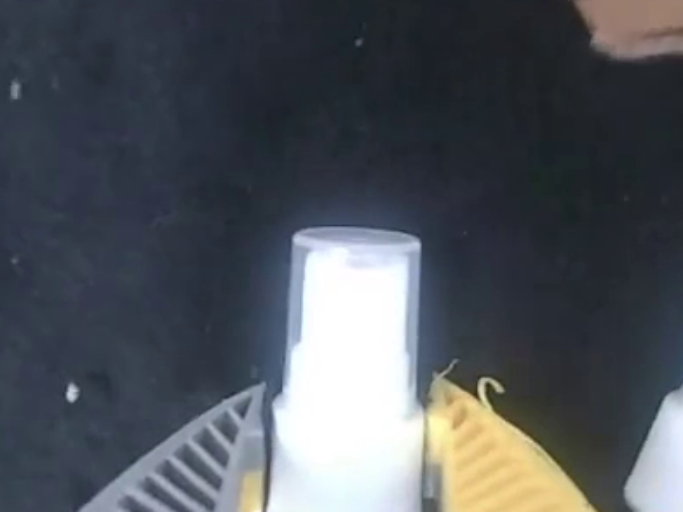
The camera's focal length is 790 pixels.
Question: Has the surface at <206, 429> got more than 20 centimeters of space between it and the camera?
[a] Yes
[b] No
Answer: [b] No

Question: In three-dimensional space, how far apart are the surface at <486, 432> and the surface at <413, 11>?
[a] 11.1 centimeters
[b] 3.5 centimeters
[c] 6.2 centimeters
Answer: [c] 6.2 centimeters

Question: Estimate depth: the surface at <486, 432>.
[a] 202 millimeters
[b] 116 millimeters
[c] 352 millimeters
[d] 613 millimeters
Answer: [b] 116 millimeters

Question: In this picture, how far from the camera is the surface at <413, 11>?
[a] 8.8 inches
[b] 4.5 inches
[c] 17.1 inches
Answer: [b] 4.5 inches

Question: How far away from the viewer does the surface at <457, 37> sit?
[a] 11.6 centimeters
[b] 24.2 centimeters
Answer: [a] 11.6 centimeters

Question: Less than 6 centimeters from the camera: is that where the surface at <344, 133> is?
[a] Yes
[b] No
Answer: [b] No

